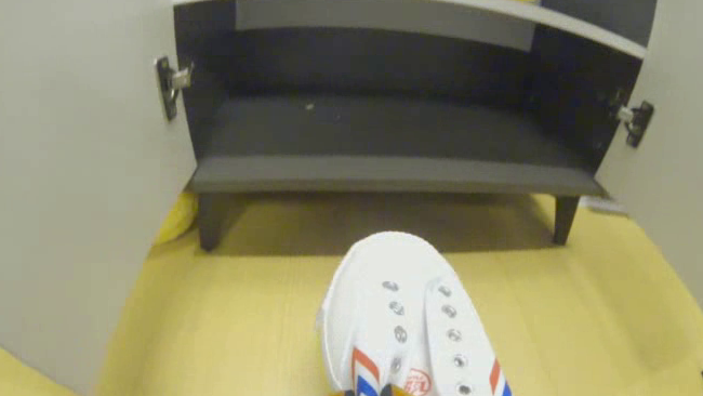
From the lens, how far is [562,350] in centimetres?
26.2

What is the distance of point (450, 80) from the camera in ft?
1.581

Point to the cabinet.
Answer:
(389, 144)

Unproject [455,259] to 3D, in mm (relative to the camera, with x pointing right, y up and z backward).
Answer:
(118, -78, -373)

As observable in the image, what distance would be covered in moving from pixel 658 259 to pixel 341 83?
56.6 centimetres

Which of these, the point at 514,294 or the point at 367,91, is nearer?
the point at 514,294

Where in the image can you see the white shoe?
[422,333]

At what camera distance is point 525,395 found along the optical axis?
0.228 metres

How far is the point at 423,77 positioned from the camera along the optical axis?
479mm

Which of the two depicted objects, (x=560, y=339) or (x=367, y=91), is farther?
(x=367, y=91)

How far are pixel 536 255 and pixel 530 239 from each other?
3.1cm

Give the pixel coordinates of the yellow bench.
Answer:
(195,350)

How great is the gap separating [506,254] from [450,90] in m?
0.292

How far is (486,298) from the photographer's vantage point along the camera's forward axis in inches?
12.77

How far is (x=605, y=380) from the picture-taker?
0.224m

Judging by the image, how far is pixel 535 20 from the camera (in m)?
0.216

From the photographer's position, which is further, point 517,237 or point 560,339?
point 517,237

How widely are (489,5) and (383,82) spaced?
11.01 inches

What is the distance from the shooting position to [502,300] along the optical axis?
0.322 metres

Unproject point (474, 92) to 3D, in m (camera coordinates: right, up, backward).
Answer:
(0.189, 0.190, -0.494)
